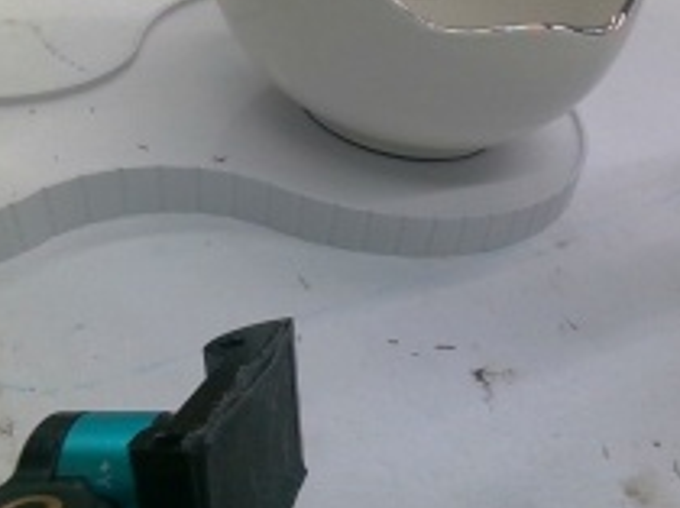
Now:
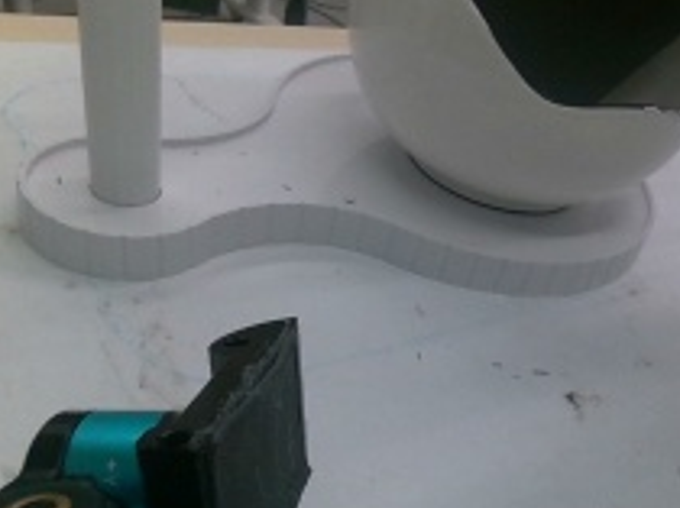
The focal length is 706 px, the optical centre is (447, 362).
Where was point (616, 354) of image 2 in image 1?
[538, 318]
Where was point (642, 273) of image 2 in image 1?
[574, 220]
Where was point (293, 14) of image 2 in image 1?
out of view
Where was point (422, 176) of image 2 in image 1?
[312, 124]
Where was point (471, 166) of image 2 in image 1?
[355, 109]
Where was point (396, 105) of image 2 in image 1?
[261, 40]
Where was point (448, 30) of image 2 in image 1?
out of view
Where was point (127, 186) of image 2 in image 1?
out of view
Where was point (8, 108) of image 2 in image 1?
out of view
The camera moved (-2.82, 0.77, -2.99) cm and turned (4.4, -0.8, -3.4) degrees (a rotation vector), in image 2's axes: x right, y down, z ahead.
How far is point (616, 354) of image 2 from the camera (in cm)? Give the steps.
Match in image 1: (538, 318)
Lens distortion: small
Without the rotation = (538, 318) rotated by (-4.4, 0.8, 3.4) degrees = (549, 378)
Shift in x = 549 - 616 = -67 px
Pixels from centre = 549 - 447 = 102 px
Depth = (focal length * move right - pixels from centre * move ahead) / shift = (706 * (-2.82) - 102 * (-2.99)) / (-67) = (-1990.92 - (-304.98)) / (-67) = -1685.94 / (-67) = 25.2 cm
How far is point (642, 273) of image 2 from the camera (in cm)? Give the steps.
Match in image 1: (574, 220)
Lens distortion: small
Without the rotation = (574, 220) rotated by (-4.4, 0.8, 3.4) degrees = (589, 283)
Shift in x = 589 - 642 = -53 px
Pixels from centre = 589 - 447 = 142 px
Depth = (focal length * move right - pixels from centre * move ahead) / shift = (706 * (-2.82) - 142 * (-2.99)) / (-53) = (-1990.92 - (-424.58)) / (-53) = -1566.34 / (-53) = 29.6 cm
